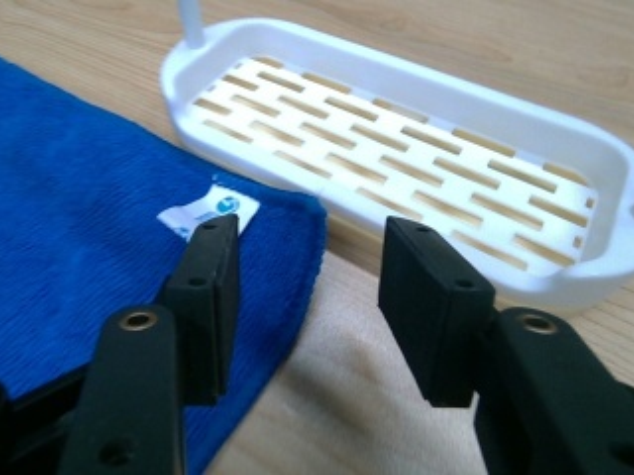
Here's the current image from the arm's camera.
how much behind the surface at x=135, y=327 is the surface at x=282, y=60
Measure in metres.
0.112
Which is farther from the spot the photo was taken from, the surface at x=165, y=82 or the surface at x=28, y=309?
surface at x=165, y=82
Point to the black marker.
Not in view
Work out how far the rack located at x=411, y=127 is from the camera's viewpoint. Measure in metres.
0.158
